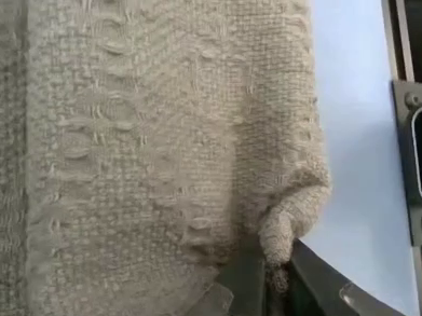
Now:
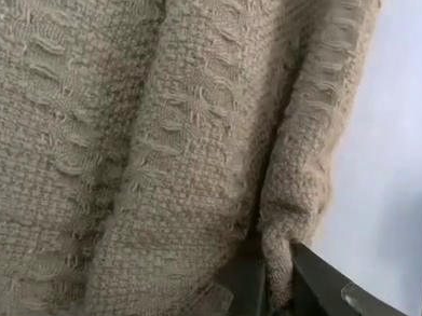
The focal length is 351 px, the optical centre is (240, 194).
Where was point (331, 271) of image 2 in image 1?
on the gripper
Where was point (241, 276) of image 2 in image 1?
on the gripper
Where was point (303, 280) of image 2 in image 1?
on the gripper
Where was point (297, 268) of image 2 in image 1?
on the gripper
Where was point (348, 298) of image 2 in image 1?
on the gripper
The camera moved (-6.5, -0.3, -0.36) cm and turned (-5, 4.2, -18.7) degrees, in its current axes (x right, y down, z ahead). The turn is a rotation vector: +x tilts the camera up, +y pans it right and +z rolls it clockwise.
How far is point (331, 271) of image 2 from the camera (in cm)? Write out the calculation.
Same point in image 1: it moves with the camera, so can't triangulate
Depth ≈ 8.1 cm
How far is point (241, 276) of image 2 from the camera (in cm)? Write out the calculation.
Same point in image 1: it moves with the camera, so can't triangulate
Depth ≈ 7.8 cm
